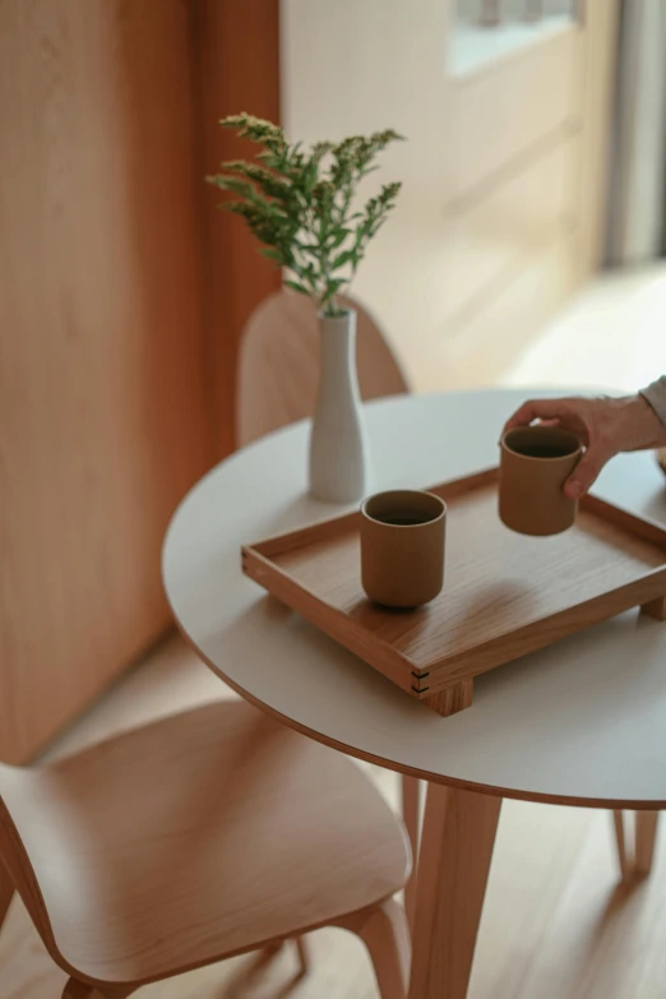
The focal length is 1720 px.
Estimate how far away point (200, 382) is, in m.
2.54
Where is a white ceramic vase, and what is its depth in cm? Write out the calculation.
Location: (338, 417)
Opposite edges: (338, 318), (338, 502)
Apparent size = 502 - 318 = 184 px
Physical size ≈ 18.5 cm
Depth = focal length × physical size / apparent size = 1720 × 18.5 / 184 = 172.9 cm
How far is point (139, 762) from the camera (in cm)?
172.1
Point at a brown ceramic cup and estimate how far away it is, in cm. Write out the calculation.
Location: (402, 547)
Opposite edges: (399, 606), (405, 490)
Apparent size = √((405 - 399)² + (606 - 490)²) = 116 px
Physical size ≈ 10.0 cm
Depth = focal length × physical size / apparent size = 1720 × 10.0 / 116 = 148.3 cm
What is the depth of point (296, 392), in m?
2.13
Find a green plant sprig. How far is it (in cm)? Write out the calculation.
Location: (308, 203)
Opposite edges: (244, 114), (356, 269)
Apparent size = √((356 - 244)² + (269 - 114)²) = 191 px
Physical size ≈ 18.2 cm
Depth = focal length × physical size / apparent size = 1720 × 18.2 / 191 = 163.9 cm
